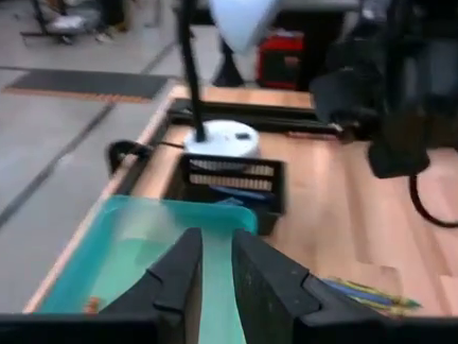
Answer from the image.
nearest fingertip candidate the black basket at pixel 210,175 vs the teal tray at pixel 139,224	teal tray
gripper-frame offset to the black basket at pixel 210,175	right by 24 mm / down by 110 mm / forward by 393 mm
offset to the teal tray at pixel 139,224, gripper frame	left by 73 mm / down by 147 mm / forward by 306 mm
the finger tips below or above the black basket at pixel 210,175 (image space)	below
